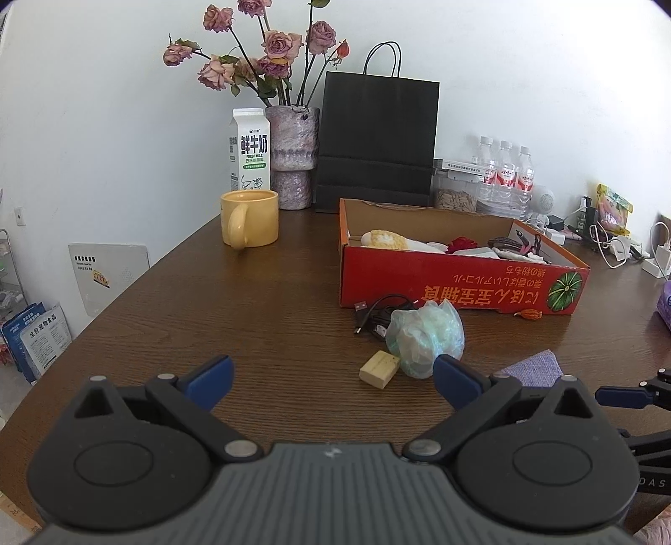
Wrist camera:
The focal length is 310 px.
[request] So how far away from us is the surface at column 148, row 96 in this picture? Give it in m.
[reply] It's roughly 0.676 metres from the lens.
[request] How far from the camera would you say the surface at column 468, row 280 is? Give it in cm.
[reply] 31.3 centimetres from the camera.
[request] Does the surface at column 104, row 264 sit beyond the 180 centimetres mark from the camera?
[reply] no
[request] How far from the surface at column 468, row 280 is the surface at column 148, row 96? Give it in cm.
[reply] Close to 93.7 centimetres.
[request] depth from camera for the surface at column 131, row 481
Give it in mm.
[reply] I'd estimate 41 millimetres.
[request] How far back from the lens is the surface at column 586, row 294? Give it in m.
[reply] Looks like 0.404 metres.
